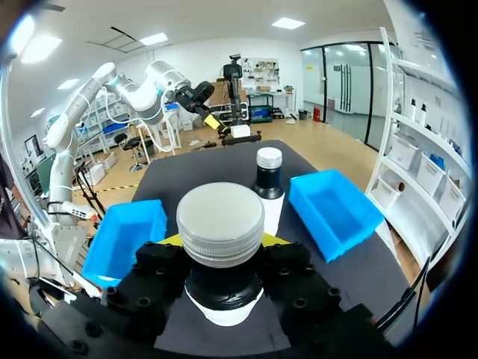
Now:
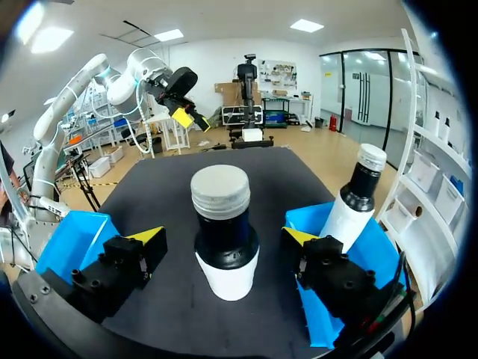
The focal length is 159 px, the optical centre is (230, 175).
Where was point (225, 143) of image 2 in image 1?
[216, 141]
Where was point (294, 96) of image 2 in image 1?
[277, 91]
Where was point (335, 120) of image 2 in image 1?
[319, 110]
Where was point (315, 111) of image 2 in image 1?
[298, 103]
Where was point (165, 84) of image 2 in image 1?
[190, 95]
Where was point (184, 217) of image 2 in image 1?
hidden
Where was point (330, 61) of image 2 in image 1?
[311, 55]
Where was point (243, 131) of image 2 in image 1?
[232, 128]
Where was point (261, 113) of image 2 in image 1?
[246, 109]
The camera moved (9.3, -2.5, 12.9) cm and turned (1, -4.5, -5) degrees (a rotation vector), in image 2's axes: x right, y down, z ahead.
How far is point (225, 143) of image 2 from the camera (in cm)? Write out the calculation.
In image 1: (216, 141)
Lens distortion: small
With the camera's turn undone = (216, 141) rotated by (-1, 4.5, 5) degrees = (231, 143)
Disparity in x = 231 - 225 = 6 px, too small to triangulate
Depth by eye: about 287.9 cm
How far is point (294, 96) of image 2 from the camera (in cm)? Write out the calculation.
In image 1: (277, 91)
Lens distortion: too large to triangulate
Depth by eye: about 384.8 cm
